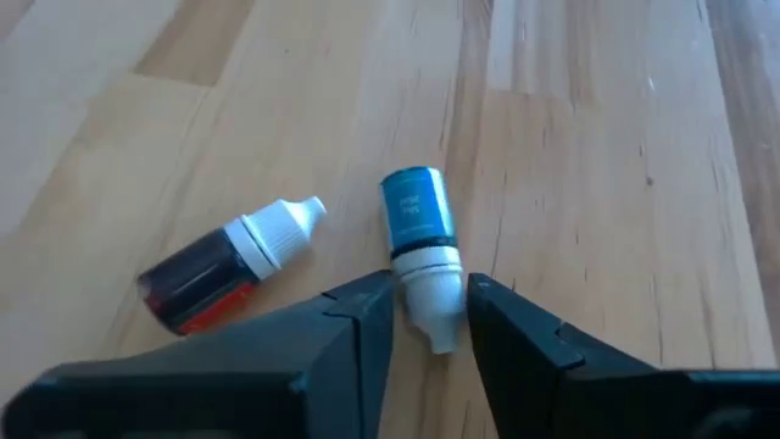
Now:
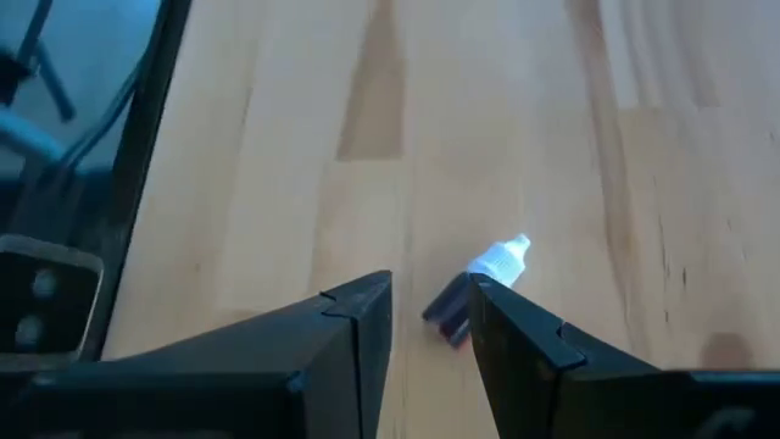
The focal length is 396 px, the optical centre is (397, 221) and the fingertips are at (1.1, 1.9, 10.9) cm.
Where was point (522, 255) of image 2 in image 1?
[310, 223]
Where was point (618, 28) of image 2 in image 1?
[509, 8]
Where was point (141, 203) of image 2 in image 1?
out of view
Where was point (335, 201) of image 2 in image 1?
[110, 119]
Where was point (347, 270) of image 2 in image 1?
[90, 203]
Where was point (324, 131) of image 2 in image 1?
[131, 36]
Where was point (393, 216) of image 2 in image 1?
[176, 150]
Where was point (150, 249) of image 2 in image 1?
out of view
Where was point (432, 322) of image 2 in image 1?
[143, 288]
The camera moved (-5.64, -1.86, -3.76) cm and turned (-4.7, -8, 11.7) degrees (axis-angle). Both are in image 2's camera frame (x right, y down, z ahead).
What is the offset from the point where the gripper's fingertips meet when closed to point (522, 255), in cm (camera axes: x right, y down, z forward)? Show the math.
In image 1: (310, 223)
Lens distortion: small
Without the rotation = (310, 223) rotated by (4.7, 8, -11.7) degrees = (365, 203)
Parallax in x = 365 - 522 = -157 px
Pixels from centre = 365 - 397 = -32 px
Depth = (focal length * move right - pixels from centre * move ahead) / parallax = (396 * (-5.64) - (-32) * (-3.76)) / (-157) = (-2233.44 - 120.32) / (-157) = -2353.76 / (-157) = 15.0 cm
Right of the camera = (x - centre x) * depth / focal length = (522 - 397) * 15.0 / 396 = 4.7 cm
Down from the camera = (y - centre y) * depth / focal length = (255 - 221) * 15.0 / 396 = 1.3 cm
Offset = (right, down, depth) - fingertips = (4.7, 1.3, 15.0) - (1.1, 1.9, 10.9) = (3.6, -0.6, 4.1) cm
Between the fingers? no
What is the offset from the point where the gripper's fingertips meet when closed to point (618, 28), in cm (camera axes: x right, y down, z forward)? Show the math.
In image 1: (509, 8)
Lens distortion: small
Without the rotation = (509, 8) rotated by (4.7, 8, -11.7) degrees = (524, -73)
Parallax in y = -73 - 28 = -101 px
Pixels from centre = -73 - 221 = -294 px
Depth = (focal length * move down - pixels from centre * move ahead) / parallax = (396 * (-1.86) - (-294) * (-3.76)) / (-101) = (-736.56 - 1105.44) / (-101) = -1842 / (-101) = 18.2 cm
Right of the camera = (x - centre x) * depth / focal length = (618 - 397) * 18.2 / 396 = 10.2 cm
Down from the camera = (y - centre y) * depth / focal length = (28 - 221) * 18.2 / 396 = -8.9 cm
Offset = (right, down, depth) - fingertips = (10.2, -8.9, 18.2) - (1.1, 1.9, 10.9) = (9.1, -10.8, 7.3) cm
Between the fingers? no
